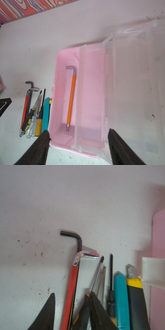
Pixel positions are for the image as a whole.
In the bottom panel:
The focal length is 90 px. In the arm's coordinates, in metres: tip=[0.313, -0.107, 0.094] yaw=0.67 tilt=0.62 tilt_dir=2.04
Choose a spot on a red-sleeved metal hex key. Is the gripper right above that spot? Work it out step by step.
Red-sleeved metal hex key: pixel (73, 276)
Where the gripper would land: (64, 280)
Error right in the image ~ 0.016 m
Error up in the image ~ 0.010 m
Image right, in the arm's axes = (cos(yaw), sin(yaw)) = (cos(0.67), sin(0.67)) = (0.784, 0.621)
Image up, in the arm's axes = (-sin(yaw), cos(yaw)) = (-0.621, 0.784)
Move = error right * image right + error up * image up = 0.016 * (0.784, 0.621) + 0.010 * (-0.621, 0.784) = (0.006, 0.018) m
Goal = tip + move = (0.313, -0.107) + (0.006, 0.018) = (0.319, -0.089) m
Length of the move = sqrt(0.006**2 + 0.018**2) = 0.019 m
Lined up (within 0.02 m)? 0.019 < 0.02, so yes
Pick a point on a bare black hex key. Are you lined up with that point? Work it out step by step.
Bare black hex key: pixel (79, 240)
Where the gripper would land: (64, 280)
Error right in the image ~ 0.029 m
Error up in the image ~ 0.074 m
Image right, in the arm's axes = (cos(yaw), sin(yaw)) = (cos(0.67), sin(0.67)) = (0.784, 0.621)
Image up, in the arm's axes = (-sin(yaw), cos(yaw)) = (-0.621, 0.784)
Move = error right * image right + error up * image up = 0.029 * (0.784, 0.621) + 0.074 * (-0.621, 0.784) = (-0.023, 0.076) m
Goal = tip + move = (0.313, -0.107) + (-0.023, 0.076) = (0.290, -0.031) m
Length of the move = sqrt((-0.023)**2 + 0.076**2) = 0.079 m
Lined up (within 0.02 m)? 0.079 >= 0.02, so no
